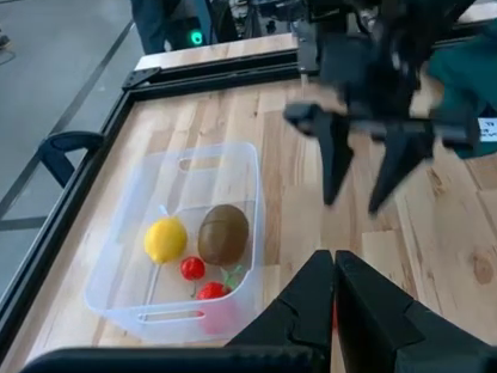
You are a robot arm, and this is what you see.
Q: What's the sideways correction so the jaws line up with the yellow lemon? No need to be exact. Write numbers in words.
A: Left by sixteen centimetres.
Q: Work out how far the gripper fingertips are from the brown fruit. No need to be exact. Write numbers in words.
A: Thirty centimetres.
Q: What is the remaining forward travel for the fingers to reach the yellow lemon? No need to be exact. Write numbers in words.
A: Twenty-nine centimetres.
